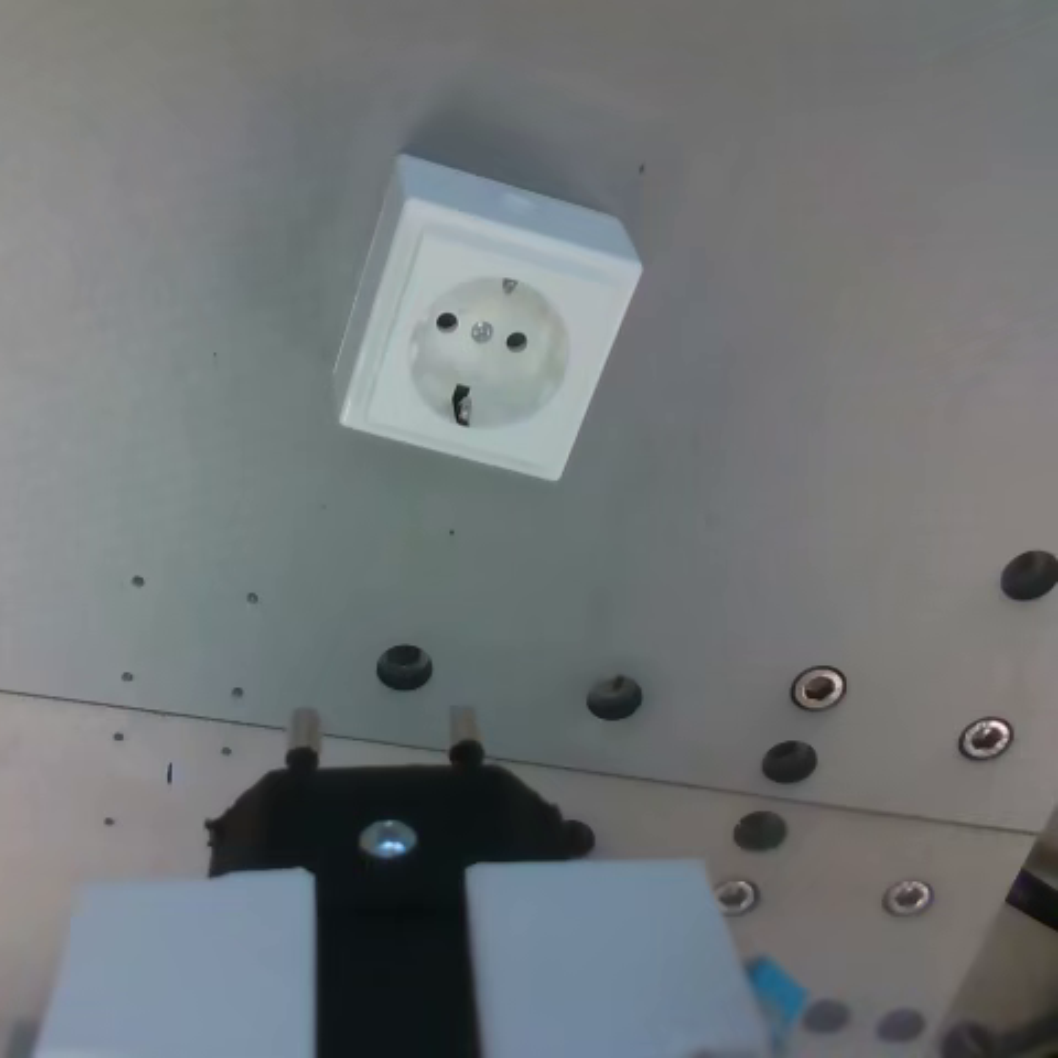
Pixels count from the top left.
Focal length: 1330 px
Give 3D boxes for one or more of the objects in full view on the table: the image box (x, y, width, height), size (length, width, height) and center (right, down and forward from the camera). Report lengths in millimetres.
- white power socket: [335, 154, 306, 327]; [62, 61, 52]; [-15, -58, 353] mm

